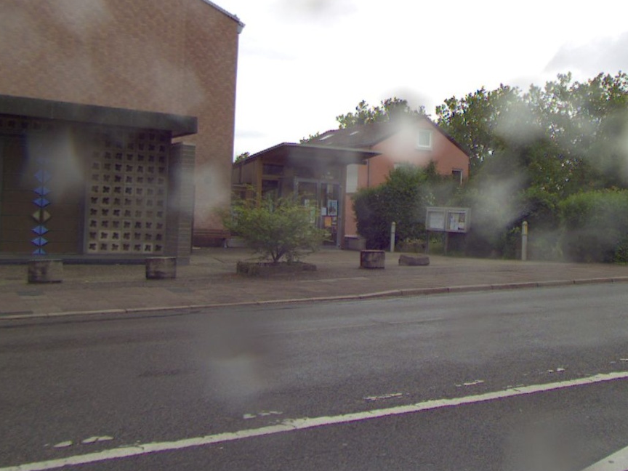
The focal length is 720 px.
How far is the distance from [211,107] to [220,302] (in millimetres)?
17288

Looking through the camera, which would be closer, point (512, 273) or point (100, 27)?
point (512, 273)

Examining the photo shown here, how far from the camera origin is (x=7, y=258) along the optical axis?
58.4ft

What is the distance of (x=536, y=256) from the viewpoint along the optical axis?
2053cm

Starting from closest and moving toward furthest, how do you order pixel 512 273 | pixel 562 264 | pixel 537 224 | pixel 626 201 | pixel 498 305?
1. pixel 498 305
2. pixel 512 273
3. pixel 562 264
4. pixel 626 201
5. pixel 537 224

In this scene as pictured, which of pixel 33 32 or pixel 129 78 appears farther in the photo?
pixel 129 78

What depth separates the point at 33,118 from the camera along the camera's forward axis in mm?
18998

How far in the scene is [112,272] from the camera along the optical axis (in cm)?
1535

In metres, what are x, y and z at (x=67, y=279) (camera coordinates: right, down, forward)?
(-4.46, 0.75, 13.43)

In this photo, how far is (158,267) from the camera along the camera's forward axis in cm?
1439

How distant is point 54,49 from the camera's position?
22.6 metres

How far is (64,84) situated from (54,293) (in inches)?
495

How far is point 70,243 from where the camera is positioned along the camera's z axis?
19.8 metres

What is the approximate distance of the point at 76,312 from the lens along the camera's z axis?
10.6 metres

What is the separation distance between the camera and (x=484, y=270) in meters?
16.4

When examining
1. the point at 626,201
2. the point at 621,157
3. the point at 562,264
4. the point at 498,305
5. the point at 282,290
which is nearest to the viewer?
the point at 498,305

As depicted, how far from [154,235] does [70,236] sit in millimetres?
2240

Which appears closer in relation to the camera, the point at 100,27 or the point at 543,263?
the point at 543,263

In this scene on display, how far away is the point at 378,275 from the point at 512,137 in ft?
119

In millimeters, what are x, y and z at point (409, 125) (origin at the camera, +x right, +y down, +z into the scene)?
(7101, -7802, 52206)

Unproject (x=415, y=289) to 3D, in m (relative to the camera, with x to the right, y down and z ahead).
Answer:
(1.93, 0.98, 13.47)

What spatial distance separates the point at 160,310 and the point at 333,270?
5.74 meters

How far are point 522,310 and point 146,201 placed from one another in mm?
13111
